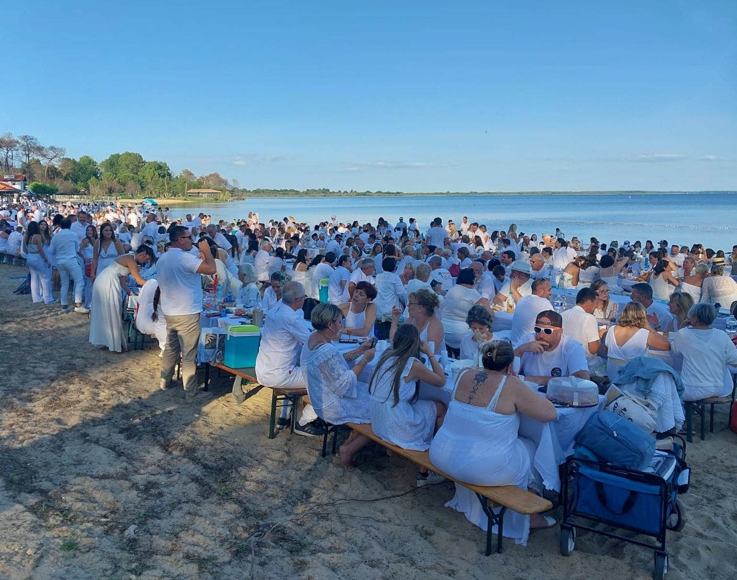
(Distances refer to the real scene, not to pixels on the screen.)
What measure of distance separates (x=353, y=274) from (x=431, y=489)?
13.4ft

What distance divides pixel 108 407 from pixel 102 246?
12.3 ft

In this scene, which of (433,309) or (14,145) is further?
(14,145)

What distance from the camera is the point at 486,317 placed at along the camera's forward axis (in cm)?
412

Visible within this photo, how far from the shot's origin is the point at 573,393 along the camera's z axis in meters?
3.40

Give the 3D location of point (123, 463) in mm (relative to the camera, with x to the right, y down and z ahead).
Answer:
(-1810, 1285, 4027)

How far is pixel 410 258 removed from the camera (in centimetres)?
892

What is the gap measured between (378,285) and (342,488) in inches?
143

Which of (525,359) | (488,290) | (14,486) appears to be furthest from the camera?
(488,290)

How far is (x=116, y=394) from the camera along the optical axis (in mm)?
5520

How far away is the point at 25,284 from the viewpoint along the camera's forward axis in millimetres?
11094

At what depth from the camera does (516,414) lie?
10.3 feet

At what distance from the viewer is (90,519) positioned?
10.6 feet

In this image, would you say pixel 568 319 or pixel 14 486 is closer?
pixel 14 486

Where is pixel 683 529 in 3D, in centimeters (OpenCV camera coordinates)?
(200, 152, 345)

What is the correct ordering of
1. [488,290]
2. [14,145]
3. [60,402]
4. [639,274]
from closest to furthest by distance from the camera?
1. [60,402]
2. [488,290]
3. [639,274]
4. [14,145]

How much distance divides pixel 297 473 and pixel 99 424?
6.27ft

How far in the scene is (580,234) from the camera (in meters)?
38.0

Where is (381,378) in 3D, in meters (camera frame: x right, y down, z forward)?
(0.09, 0.61, 3.72)

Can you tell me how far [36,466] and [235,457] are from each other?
137cm

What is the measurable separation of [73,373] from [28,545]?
3.49 metres

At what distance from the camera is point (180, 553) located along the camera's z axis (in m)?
3.02
